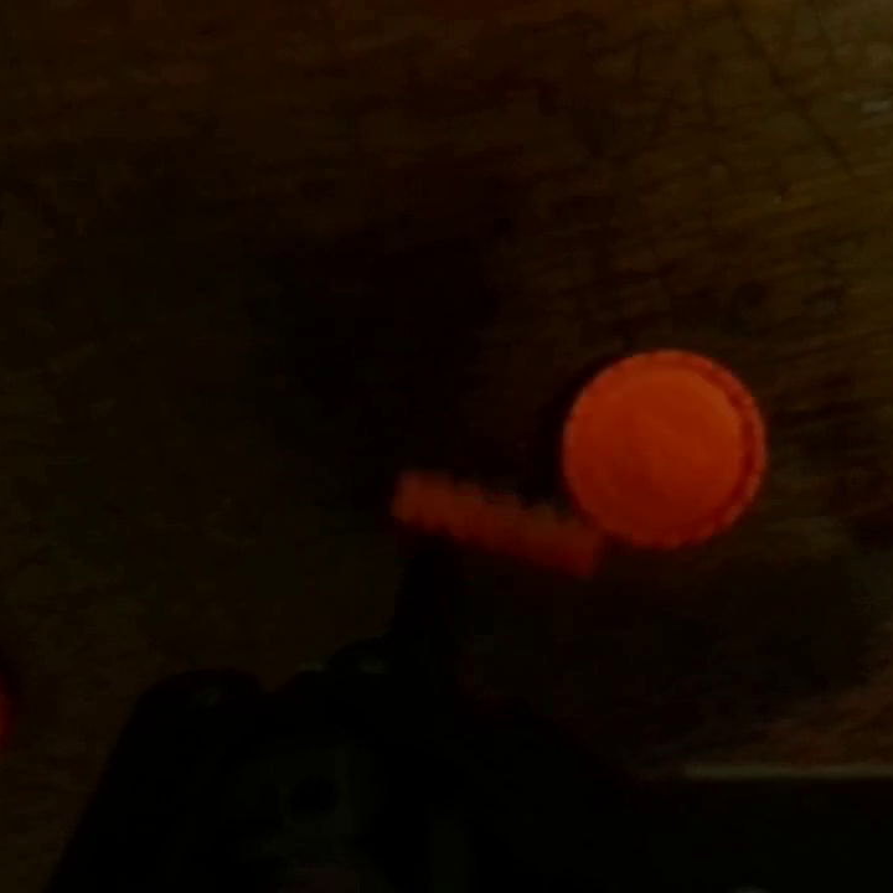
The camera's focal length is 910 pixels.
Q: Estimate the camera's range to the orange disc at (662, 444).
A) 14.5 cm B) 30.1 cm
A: A) 14.5 cm
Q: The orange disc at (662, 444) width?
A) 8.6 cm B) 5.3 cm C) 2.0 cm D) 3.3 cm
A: D) 3.3 cm
